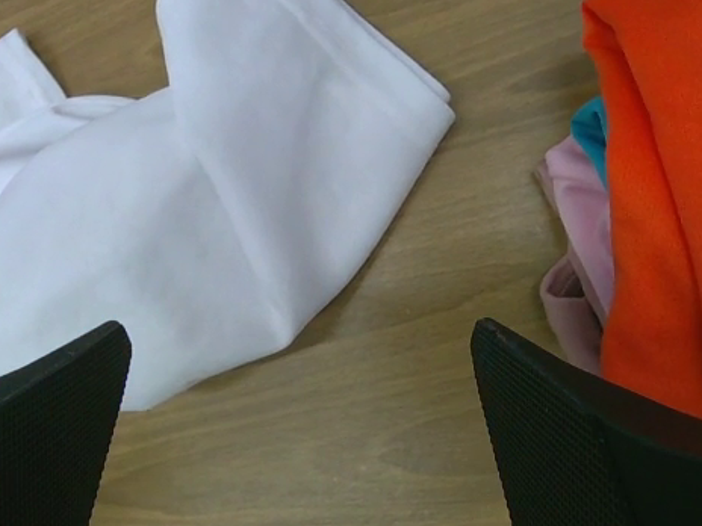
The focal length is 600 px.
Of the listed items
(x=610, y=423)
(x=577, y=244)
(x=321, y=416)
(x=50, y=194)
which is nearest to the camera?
(x=610, y=423)

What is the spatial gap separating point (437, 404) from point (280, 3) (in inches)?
7.30

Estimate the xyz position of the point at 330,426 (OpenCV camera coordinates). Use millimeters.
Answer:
(-9, 74, 270)

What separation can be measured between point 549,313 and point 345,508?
127 millimetres

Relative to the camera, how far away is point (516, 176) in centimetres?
24.8

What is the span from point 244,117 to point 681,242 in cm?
16.4

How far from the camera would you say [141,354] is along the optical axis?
0.24 meters

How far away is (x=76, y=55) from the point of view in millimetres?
301

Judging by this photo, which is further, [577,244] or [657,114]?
[577,244]

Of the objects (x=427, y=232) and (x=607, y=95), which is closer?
(x=607, y=95)

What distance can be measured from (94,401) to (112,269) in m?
0.12

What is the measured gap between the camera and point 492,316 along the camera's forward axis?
0.825 feet

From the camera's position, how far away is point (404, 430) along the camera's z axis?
10.30 inches

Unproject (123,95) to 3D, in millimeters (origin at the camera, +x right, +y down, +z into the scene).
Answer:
(-116, -85, 294)

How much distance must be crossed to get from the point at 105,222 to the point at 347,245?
0.325 ft

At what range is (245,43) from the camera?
0.25 m

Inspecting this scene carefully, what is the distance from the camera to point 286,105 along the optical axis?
24.5cm

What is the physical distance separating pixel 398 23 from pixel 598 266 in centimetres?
13.4

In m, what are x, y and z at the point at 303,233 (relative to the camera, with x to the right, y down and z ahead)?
(-0.020, -0.012, 0.244)

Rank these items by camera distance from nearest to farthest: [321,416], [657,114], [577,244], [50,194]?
[657,114] → [577,244] → [50,194] → [321,416]

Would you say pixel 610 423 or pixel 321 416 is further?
pixel 321 416

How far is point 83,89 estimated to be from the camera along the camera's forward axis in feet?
0.98

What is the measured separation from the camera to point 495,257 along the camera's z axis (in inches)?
9.87
